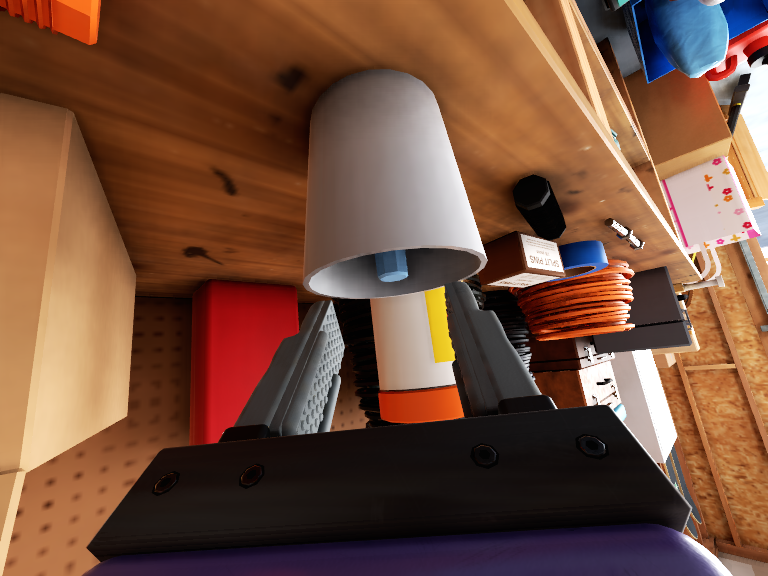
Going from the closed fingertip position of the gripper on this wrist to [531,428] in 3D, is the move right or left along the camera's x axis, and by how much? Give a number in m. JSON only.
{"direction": "right", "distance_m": 0.023}

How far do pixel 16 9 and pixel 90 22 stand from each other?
0.059ft

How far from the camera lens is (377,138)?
14.6 cm

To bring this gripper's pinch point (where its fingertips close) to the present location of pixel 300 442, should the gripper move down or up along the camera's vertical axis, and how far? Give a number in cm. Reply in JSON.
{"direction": "down", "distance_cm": 1.8}

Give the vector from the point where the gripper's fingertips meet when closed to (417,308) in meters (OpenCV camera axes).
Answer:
(0.025, 0.004, 0.121)

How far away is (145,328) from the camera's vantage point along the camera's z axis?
486 mm

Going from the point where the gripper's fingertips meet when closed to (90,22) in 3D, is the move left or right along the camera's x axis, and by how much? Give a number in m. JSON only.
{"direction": "left", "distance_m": 0.098}

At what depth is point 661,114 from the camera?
1.331 m

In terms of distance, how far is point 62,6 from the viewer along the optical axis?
0.096 metres

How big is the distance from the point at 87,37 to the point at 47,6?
0.010 meters

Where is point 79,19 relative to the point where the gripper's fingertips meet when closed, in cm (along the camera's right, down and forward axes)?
(-10.0, -9.9, -5.3)

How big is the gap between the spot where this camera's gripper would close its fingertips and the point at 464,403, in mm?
57

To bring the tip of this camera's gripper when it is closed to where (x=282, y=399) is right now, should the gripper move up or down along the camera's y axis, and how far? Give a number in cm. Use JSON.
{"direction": "down", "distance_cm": 1.9}

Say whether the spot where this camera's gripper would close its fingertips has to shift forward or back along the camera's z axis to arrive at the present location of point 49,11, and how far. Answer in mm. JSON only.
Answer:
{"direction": "back", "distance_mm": 56}

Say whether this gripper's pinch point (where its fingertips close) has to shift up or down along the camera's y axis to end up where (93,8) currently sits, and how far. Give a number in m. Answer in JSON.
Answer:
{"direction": "up", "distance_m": 0.102}

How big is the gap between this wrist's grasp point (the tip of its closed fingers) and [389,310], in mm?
131

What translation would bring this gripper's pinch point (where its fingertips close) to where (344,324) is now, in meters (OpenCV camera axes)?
(-0.076, 0.053, 0.423)

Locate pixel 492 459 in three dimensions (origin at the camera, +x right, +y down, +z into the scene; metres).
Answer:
(0.019, 0.029, 0.054)

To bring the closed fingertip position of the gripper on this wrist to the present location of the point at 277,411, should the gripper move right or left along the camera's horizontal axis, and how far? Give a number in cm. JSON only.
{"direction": "left", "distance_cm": 3.4}
